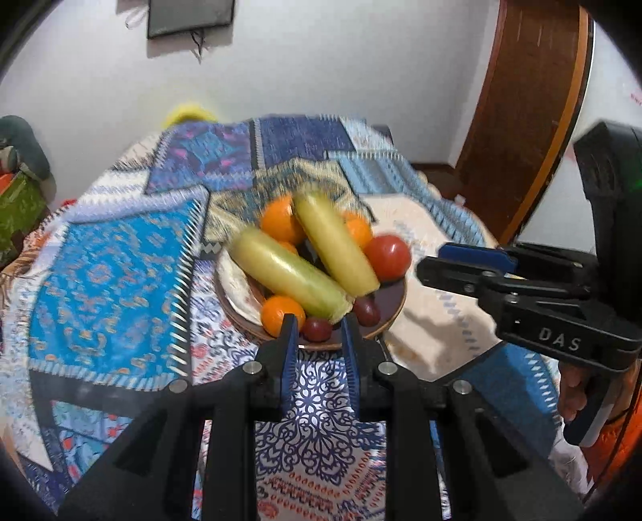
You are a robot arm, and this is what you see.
Which one is more distant from the lens: the point at column 521, row 285 or the point at column 383, row 61? -> point at column 383, row 61
In this picture, how far from the camera is the point at column 400, row 309, in centimeters? Just the number. -> 20.8
Would you say the point at column 383, row 55 sits under 50 centimetres away from the camera? (Y/N) -> N.
Tell me how far into the scene the point at column 371, row 212 sits, measured from the camera. (in centimeters) Just the number. -> 35.0
So how far away from us is the point at column 259, row 67 in this picture, in centimeters? Just the number. -> 91.3
Could you tell me how far apart the point at column 383, row 61 and the point at column 383, row 55 really are, in centimeters? Just the number. -> 3.9
